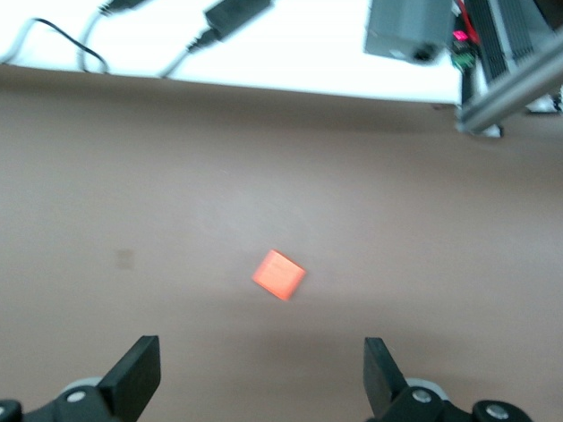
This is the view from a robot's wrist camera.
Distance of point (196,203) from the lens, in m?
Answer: 0.523 m.
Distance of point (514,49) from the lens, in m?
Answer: 0.483 m.
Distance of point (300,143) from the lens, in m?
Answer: 0.535 m.
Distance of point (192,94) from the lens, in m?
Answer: 0.543 m.
